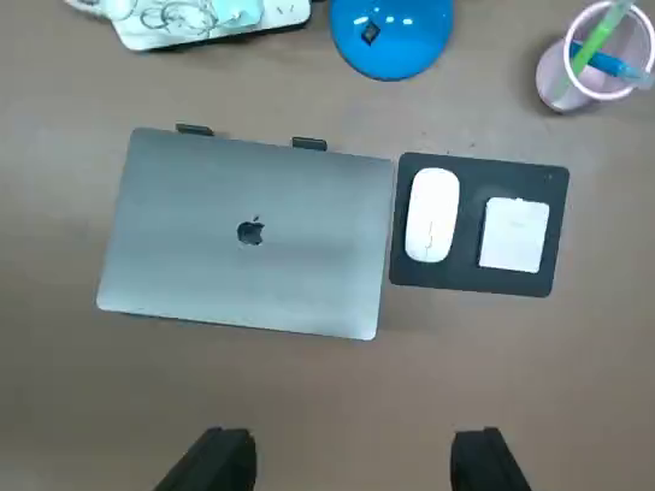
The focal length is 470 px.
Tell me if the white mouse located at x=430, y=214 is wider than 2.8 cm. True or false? true
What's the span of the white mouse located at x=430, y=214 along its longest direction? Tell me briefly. 11.0 cm end to end.
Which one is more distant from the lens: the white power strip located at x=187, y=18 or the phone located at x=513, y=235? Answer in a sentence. That's the phone.
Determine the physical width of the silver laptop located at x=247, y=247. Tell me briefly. Maybe 21.0 cm.
